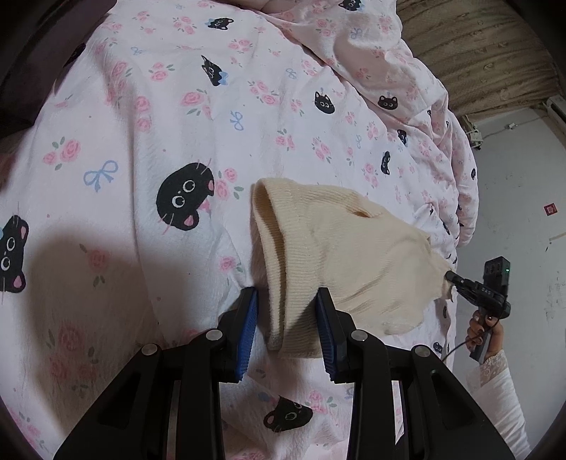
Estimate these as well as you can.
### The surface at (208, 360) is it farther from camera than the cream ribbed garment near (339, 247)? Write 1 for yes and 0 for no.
0

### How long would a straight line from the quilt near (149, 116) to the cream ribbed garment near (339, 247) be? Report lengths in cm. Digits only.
14.5

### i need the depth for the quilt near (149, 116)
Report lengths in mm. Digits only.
76

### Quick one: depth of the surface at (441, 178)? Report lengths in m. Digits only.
0.356

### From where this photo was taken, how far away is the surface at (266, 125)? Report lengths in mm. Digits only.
151

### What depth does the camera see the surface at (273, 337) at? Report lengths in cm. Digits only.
11.0

